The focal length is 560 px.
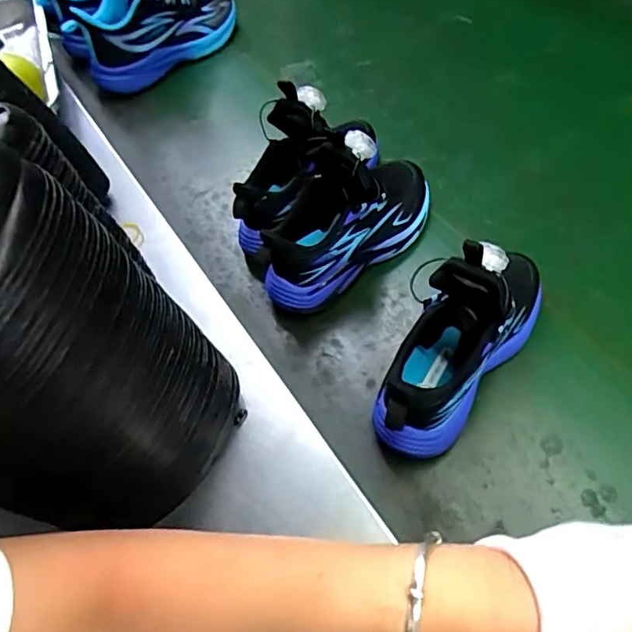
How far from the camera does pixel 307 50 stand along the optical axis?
0.917m

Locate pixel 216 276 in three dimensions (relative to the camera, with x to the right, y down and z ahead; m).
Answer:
(-0.101, -0.041, 0.583)

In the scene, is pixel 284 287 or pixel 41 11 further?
pixel 41 11

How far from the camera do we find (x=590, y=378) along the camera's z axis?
46.9cm

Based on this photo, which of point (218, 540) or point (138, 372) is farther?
point (138, 372)

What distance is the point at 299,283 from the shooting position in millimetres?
510

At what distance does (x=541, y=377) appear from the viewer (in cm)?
47.5

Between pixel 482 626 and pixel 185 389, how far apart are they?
0.743ft

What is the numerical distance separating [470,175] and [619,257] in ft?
0.604

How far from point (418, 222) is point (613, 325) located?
207 millimetres

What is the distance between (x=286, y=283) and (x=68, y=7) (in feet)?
1.926

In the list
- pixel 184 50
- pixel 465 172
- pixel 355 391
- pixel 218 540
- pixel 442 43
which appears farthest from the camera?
pixel 184 50

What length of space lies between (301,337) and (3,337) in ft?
0.962

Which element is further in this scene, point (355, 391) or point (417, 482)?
point (355, 391)

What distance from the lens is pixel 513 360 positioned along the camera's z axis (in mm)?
483

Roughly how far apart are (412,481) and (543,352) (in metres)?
0.165

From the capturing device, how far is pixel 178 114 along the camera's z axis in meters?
0.774

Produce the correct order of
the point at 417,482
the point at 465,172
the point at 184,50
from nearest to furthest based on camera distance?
the point at 417,482, the point at 465,172, the point at 184,50

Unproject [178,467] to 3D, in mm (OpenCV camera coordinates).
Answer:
(-94, 104, 401)

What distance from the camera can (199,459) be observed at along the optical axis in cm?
41.9

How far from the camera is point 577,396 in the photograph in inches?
18.22

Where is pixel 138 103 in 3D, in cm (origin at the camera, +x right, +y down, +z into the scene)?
(-25.1, -30.2, 80.1)

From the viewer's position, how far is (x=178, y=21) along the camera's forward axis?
2.598ft
